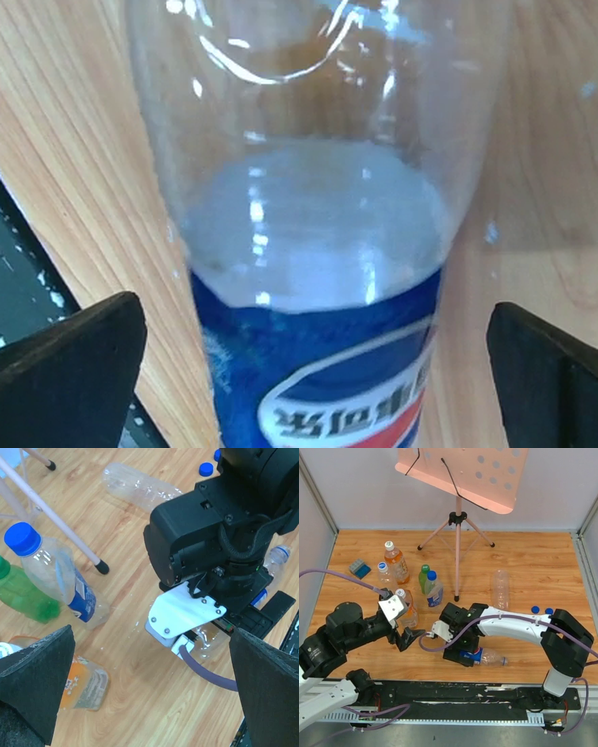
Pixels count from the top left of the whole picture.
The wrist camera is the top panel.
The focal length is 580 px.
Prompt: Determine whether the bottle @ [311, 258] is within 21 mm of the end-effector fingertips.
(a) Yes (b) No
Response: (b) No

